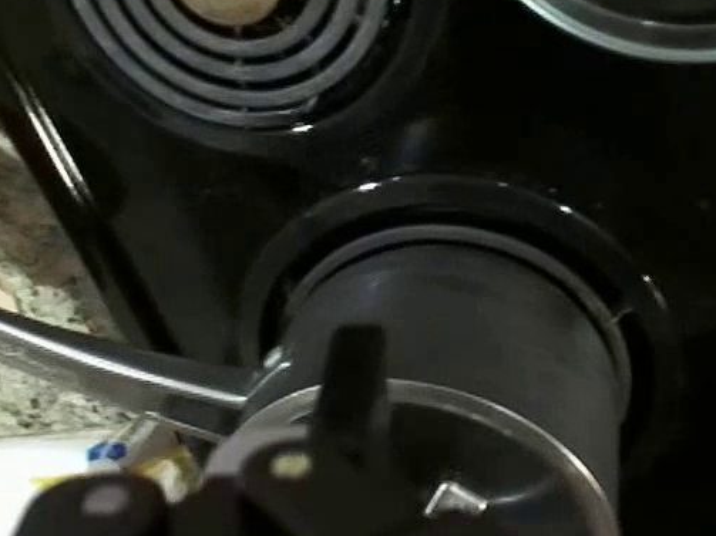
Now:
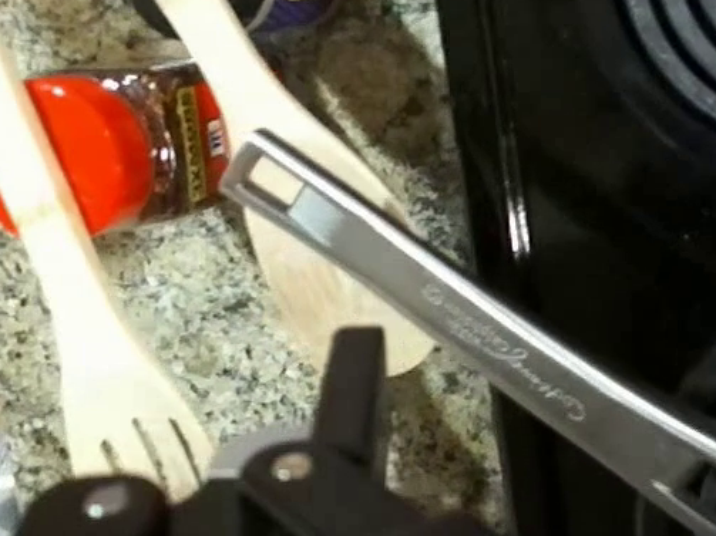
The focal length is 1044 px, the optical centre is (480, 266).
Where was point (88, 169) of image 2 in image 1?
out of view
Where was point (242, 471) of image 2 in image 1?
on the gripper
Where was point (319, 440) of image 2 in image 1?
on the gripper
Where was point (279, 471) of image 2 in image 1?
on the gripper
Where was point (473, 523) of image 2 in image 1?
on the gripper
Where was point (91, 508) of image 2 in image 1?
on the gripper
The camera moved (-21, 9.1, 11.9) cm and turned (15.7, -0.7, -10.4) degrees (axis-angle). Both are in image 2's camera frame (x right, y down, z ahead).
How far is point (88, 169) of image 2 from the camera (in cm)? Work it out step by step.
Match in image 1: out of view, so can't triangulate
Depth ≈ 33.4 cm
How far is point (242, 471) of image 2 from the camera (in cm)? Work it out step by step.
Match in image 1: it moves with the camera, so can't triangulate
Depth ≈ 11.5 cm
